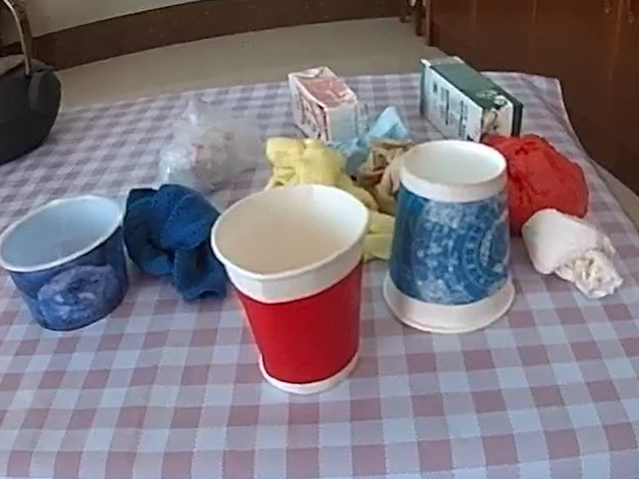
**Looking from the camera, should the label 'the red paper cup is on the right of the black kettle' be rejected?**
no

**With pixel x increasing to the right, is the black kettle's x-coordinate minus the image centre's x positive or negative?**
negative

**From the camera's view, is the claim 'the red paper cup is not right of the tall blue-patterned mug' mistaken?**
no

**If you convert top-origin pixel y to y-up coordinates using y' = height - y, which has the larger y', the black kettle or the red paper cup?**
the black kettle

